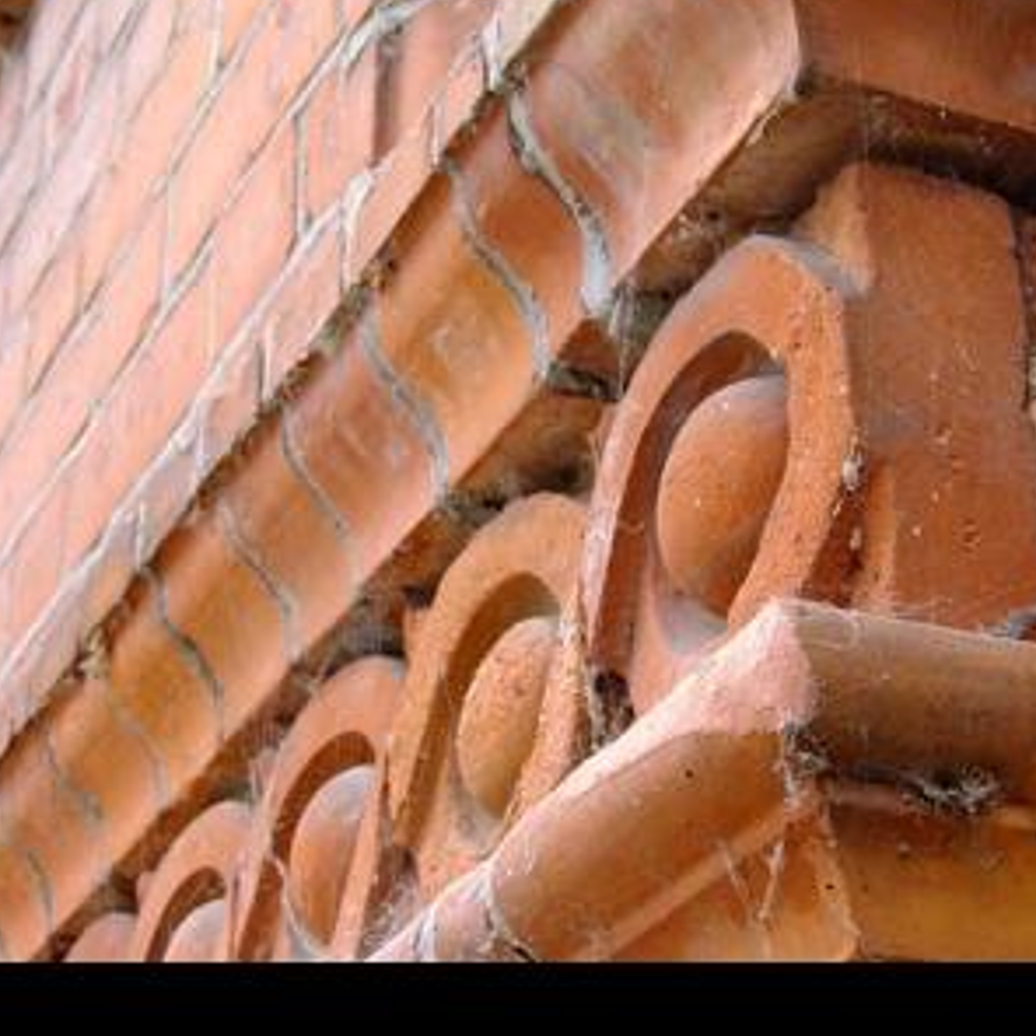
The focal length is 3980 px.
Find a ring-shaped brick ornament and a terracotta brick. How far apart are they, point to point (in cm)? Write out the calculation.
Ring-shaped brick ornament: at (645, 432), depth ≈ 182.8 cm
Terracotta brick: at (456, 334), depth ≈ 204.8 cm
Offset across the image ≈ 12.5 cm
Depth offset = 204.8 - 182.8 = 22.0 cm
Total distance = sqrt(offset across the image^2 + depth offset^2) = sqrt(12.5^2 + 22.0^2) = 25.3 cm
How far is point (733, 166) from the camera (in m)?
1.753
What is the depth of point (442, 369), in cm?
206.9
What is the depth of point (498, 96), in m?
1.911
